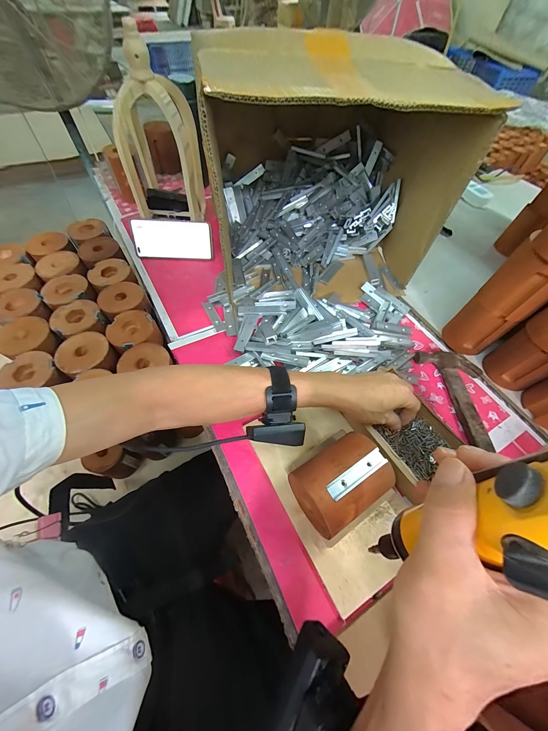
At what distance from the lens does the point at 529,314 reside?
387 millimetres

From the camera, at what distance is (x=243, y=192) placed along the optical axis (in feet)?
2.006

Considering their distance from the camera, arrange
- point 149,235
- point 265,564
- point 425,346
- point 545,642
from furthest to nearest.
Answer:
point 149,235
point 425,346
point 265,564
point 545,642

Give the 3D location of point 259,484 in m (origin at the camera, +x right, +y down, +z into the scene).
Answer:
(-0.020, 0.161, 0.352)

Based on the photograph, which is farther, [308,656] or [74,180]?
[74,180]

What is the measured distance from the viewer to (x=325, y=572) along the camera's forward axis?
1.001 feet

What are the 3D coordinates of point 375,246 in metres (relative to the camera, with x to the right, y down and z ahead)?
(0.234, -0.275, 0.603)

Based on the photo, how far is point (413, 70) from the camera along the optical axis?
0.375m

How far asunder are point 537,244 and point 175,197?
63.7 centimetres

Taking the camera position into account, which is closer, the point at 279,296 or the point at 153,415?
the point at 153,415

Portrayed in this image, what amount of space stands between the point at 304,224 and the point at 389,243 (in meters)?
0.200

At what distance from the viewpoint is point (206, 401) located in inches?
10.74

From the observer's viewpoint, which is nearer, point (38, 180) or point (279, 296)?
point (279, 296)

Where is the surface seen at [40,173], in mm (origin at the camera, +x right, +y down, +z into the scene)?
(-1747, -1440, 1953)

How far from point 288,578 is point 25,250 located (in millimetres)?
755

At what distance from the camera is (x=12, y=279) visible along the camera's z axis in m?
0.499

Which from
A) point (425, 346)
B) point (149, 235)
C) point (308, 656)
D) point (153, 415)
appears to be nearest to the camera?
point (308, 656)

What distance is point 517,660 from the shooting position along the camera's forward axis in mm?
107

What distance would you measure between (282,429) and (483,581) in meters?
0.217

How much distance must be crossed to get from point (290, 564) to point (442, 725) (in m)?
0.208

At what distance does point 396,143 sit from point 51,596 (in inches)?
32.12

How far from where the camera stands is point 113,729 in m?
0.197

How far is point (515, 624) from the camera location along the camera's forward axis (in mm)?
109
